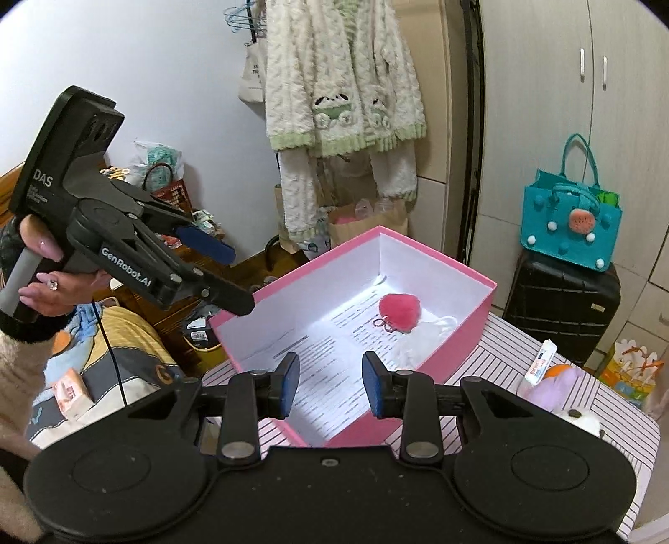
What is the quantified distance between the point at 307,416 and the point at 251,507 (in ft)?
1.082

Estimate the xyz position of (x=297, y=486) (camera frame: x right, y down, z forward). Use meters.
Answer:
(-0.006, 0.035, 0.047)

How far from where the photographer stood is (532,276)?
2.475 feet

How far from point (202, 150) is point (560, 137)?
4.569 feet

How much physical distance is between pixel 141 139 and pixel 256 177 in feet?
2.036

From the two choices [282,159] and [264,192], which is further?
[264,192]

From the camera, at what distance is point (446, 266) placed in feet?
1.288

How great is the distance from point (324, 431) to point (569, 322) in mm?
828

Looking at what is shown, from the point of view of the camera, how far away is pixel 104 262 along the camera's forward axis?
13.6 cm

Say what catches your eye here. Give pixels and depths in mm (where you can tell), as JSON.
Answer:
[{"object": "tube", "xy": [542, 362], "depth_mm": 316}, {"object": "box", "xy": [439, 251]}, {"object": "table", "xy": [502, 335], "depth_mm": 410}]

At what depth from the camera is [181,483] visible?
0.143 ft

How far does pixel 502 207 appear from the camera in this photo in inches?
36.38

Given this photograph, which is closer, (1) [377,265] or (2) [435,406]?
(2) [435,406]

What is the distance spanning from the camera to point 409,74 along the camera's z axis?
848 millimetres

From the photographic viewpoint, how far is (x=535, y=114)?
0.667m

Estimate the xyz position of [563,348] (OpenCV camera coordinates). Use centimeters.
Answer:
(75.1, 18.8, 77.5)

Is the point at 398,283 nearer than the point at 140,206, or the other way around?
the point at 140,206

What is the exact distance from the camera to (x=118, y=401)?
0.625 meters
